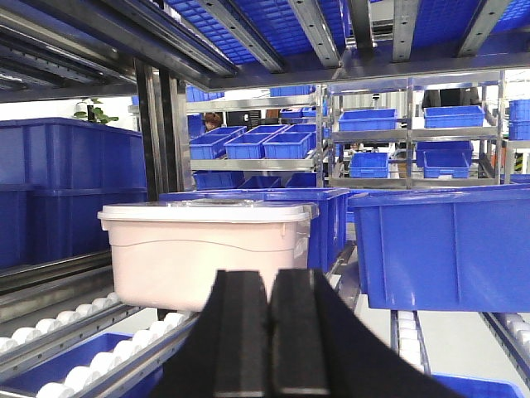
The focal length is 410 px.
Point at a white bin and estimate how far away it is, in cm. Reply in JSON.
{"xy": [170, 246], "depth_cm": 58.1}
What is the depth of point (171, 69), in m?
0.913
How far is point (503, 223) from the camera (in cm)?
54.8
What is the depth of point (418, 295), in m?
0.596
